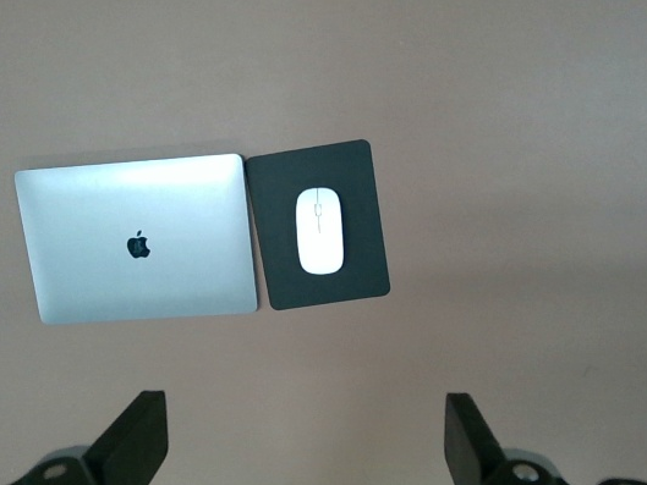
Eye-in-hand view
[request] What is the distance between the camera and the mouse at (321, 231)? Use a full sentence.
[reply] In this image, the depth of the mouse at (321, 231) is roughly 0.609 metres.
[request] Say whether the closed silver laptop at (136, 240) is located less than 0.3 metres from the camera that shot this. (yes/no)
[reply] no
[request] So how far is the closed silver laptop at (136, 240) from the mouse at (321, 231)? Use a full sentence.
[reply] The Euclidean distance from the closed silver laptop at (136, 240) to the mouse at (321, 231) measures 0.248 metres.
